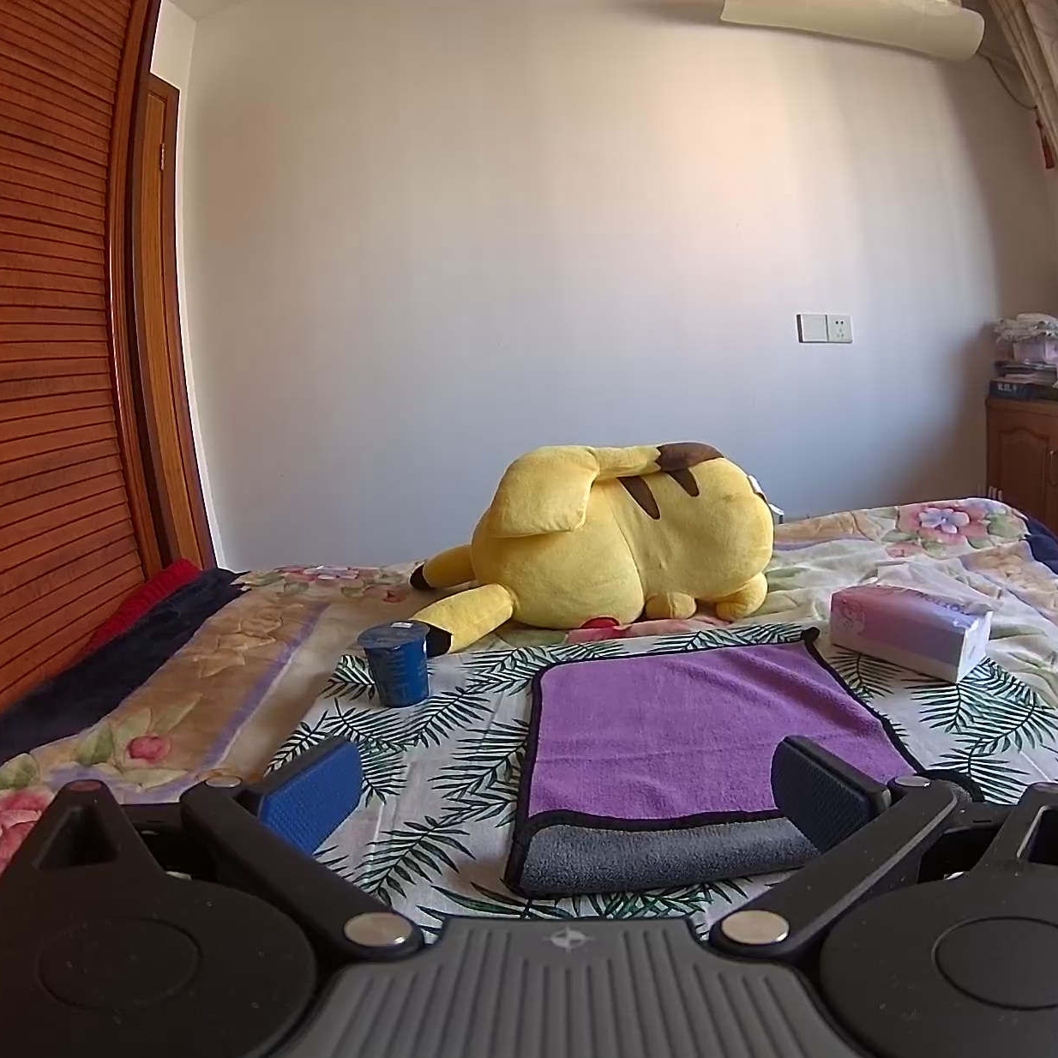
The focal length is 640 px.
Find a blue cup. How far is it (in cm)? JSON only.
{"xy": [395, 648], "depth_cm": 55.7}
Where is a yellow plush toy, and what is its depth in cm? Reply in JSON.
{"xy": [581, 536], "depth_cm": 75.0}
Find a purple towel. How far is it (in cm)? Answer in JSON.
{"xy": [648, 752], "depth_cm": 46.7}
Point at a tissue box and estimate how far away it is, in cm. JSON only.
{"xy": [934, 636], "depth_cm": 52.1}
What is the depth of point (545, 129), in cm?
145.2
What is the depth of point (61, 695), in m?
0.517
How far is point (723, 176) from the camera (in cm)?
149.6
